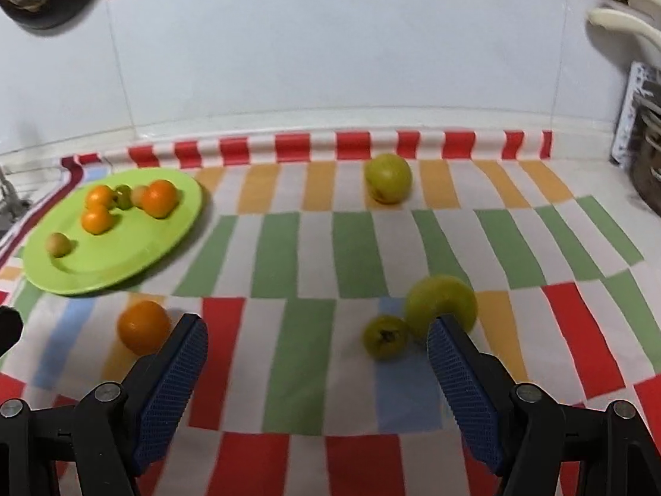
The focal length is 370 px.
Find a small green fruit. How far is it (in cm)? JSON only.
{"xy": [387, 333], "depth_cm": 21.9}
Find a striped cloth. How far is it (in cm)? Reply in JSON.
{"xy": [314, 460], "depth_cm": 17.4}
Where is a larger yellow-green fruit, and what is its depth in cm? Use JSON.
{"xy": [436, 296], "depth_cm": 21.6}
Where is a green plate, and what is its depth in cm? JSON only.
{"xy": [139, 239], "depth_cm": 34.2}
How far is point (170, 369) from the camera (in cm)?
8.6
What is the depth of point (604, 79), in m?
0.386
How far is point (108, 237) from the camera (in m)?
0.350
